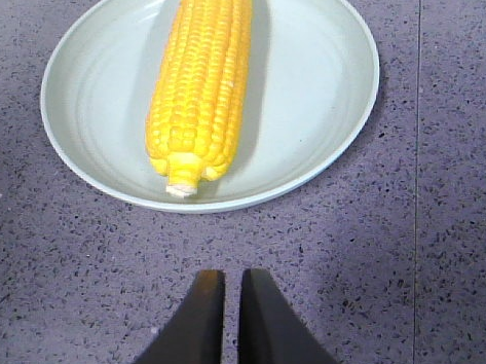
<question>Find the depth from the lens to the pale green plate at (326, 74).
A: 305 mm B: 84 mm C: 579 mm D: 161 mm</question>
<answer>A</answer>
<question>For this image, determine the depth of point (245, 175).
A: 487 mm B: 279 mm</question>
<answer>B</answer>
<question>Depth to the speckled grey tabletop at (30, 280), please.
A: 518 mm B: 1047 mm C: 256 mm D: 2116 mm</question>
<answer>C</answer>
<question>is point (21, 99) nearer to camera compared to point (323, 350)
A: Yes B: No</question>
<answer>B</answer>
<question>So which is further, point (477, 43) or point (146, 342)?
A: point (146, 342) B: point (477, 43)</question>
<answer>B</answer>
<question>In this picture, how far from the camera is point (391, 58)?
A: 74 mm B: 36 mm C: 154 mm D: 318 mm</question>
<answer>D</answer>
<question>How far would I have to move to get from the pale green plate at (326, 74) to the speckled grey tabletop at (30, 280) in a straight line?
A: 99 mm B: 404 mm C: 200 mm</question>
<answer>C</answer>
